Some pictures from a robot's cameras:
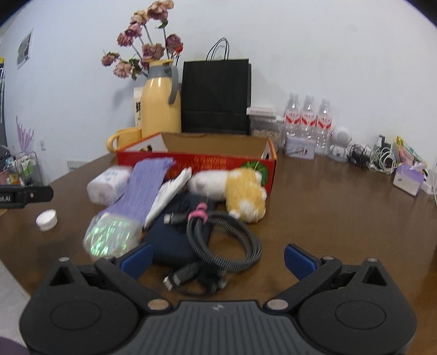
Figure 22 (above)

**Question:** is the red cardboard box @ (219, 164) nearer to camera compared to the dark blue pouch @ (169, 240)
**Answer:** No

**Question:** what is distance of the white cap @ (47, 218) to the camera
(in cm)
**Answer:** About 24.9 centimetres from the camera.

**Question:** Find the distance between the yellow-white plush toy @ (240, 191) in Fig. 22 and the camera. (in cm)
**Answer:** Somewhere near 28.4 centimetres.

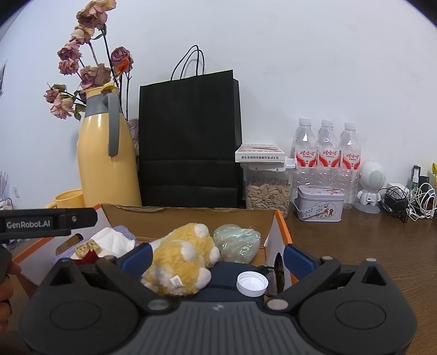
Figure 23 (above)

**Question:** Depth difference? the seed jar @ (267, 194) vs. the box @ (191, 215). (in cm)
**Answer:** The seed jar @ (267, 194) is 10.1 centimetres farther back.

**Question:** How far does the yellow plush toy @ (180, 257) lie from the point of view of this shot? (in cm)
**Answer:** That's 17.3 centimetres.

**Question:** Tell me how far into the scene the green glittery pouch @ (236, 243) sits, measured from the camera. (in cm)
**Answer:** The camera is 26.1 centimetres from the green glittery pouch @ (236, 243).

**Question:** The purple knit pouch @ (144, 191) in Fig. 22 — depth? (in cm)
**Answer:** Its depth is about 31.8 centimetres.

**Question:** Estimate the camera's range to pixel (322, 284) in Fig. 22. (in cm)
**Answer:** 6.7 centimetres.

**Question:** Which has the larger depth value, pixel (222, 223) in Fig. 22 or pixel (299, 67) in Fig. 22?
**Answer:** That would be pixel (299, 67) in Fig. 22.

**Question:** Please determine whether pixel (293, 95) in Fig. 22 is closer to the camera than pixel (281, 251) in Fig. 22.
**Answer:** No

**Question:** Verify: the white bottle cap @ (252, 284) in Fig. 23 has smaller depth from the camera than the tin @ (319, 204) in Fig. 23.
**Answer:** Yes

